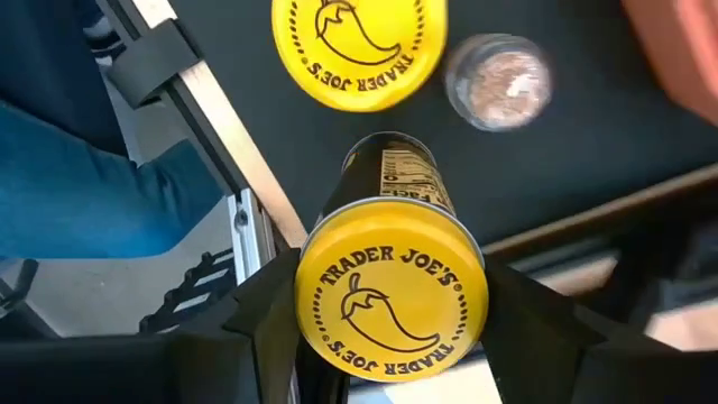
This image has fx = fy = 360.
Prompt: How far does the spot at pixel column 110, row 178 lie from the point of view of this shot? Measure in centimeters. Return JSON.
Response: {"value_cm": 53.3}

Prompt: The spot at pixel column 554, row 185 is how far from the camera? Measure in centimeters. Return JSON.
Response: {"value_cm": 21.9}

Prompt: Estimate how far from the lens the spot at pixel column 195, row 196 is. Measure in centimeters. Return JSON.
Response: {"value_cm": 62.1}

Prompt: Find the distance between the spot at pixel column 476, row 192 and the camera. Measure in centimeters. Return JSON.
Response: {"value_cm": 22.7}

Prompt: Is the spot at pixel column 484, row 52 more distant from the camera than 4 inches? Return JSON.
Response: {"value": true}

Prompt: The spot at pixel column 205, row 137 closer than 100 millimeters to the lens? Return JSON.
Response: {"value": false}

